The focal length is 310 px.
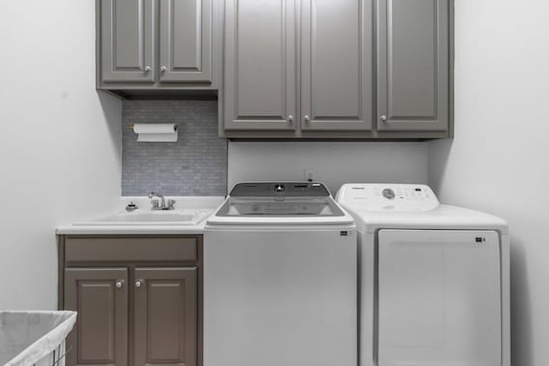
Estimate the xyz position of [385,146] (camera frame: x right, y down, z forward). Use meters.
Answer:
(0.78, -0.26, 2.12)

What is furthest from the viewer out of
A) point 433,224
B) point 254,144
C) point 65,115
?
point 254,144

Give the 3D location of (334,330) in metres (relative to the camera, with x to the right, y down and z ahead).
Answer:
(0.26, 0.62, 1.31)

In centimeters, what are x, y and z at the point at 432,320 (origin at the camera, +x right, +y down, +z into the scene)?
(66, 57, 128)

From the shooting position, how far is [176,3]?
176 cm

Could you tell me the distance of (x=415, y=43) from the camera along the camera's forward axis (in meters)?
1.75

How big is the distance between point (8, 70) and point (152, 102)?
972mm

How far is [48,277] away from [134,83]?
111 centimetres

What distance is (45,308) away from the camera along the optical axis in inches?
57.3

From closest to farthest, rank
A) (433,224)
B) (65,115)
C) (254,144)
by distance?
1. (433,224)
2. (65,115)
3. (254,144)

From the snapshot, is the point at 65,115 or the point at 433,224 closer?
the point at 433,224

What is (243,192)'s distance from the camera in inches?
75.7

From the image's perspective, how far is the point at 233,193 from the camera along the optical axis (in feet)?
6.28

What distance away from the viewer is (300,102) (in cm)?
179

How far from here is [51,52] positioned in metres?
1.45

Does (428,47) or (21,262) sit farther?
(428,47)

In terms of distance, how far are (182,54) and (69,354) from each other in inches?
66.1

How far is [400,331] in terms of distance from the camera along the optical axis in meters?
1.28

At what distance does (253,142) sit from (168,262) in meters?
0.96

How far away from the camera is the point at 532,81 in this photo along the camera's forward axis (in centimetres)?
120

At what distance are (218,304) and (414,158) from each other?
5.28 ft

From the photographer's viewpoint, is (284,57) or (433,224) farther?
(284,57)

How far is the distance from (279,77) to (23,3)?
119 centimetres
